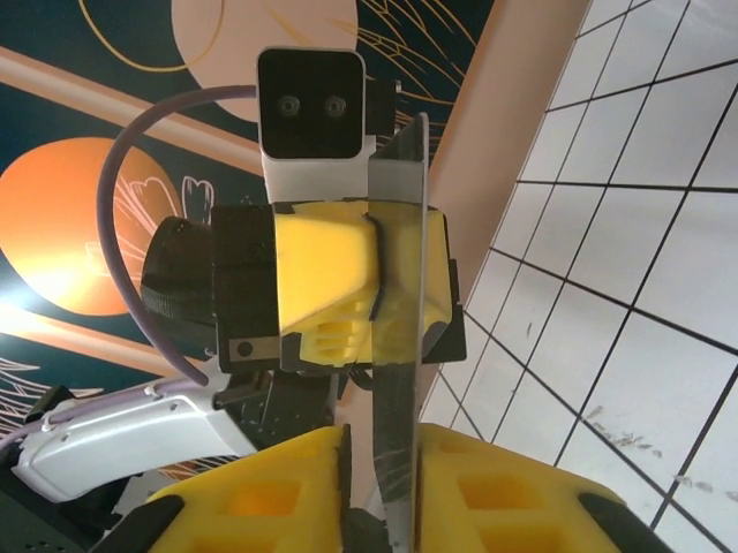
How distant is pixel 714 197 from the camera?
32.0 centimetres

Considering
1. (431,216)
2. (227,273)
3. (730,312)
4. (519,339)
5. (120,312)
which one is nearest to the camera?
(431,216)

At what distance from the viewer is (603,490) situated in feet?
0.210

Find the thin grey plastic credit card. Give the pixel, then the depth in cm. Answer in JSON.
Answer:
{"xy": [401, 369], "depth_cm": 8.9}

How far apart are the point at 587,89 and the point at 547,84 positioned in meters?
0.122

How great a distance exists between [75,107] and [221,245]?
0.594 metres

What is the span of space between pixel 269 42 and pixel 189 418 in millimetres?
530

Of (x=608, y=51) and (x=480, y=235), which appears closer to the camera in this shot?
(x=608, y=51)

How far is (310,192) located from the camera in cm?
19.0

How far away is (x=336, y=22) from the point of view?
24.71 inches

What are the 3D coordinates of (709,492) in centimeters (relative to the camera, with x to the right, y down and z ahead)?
(19.7, 12.2, 26.1)

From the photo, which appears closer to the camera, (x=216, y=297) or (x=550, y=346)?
(x=216, y=297)

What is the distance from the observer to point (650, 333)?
1.104ft

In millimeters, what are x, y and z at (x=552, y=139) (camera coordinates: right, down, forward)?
(234, -180, 575)

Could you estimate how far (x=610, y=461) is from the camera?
0.334 metres

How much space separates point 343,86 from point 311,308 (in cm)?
10.5

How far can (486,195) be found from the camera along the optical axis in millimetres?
694

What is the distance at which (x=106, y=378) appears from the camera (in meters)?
0.704
